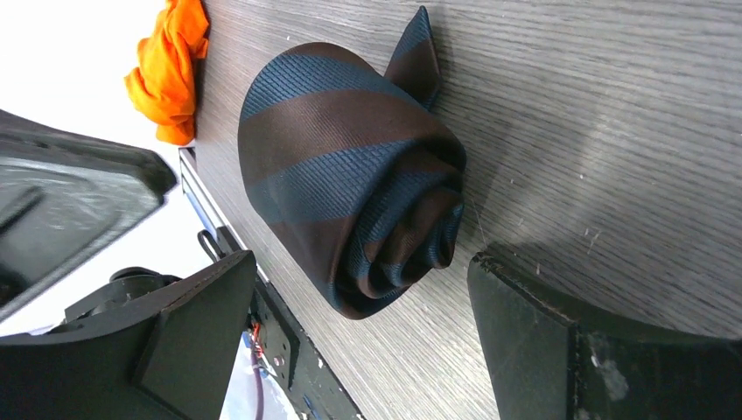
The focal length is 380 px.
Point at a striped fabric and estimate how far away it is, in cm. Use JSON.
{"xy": [353, 159], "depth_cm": 10.4}
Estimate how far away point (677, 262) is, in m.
0.096
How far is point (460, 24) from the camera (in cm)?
13.5
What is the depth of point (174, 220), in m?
0.636
